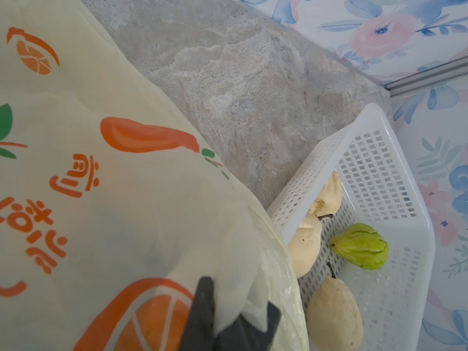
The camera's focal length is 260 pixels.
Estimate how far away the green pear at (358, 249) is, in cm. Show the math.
Real size ≈ 6.3 cm
Edges: (351, 263), (371, 227)
Apparent size = √((371 − 351)² + (263 − 227)²) = 41 px
Depth = focal length × real size / apparent size = 260 × 6.3 / 41 = 40.0 cm
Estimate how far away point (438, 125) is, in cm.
62.5
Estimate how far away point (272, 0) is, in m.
0.445
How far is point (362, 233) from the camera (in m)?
0.428
